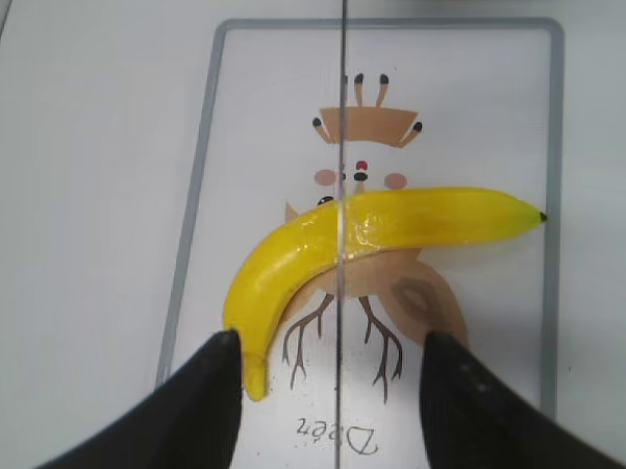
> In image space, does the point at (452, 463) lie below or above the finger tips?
below
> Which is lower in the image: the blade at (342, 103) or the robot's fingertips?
the robot's fingertips
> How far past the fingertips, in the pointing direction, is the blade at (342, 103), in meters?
about 0.233 meters
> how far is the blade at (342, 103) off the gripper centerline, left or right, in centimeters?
1.0 centimeters to the right
